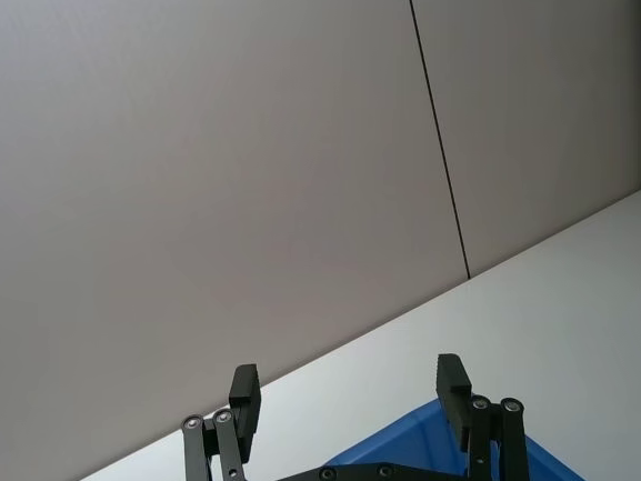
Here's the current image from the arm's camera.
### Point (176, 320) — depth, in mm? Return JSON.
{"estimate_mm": 512}

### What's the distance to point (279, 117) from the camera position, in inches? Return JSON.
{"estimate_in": 20.4}

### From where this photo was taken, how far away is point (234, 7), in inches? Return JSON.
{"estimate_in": 18.7}

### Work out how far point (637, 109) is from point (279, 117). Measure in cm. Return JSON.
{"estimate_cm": 65.6}

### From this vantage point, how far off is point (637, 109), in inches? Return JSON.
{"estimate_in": 29.6}

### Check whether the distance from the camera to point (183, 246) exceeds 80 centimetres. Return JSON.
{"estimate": false}

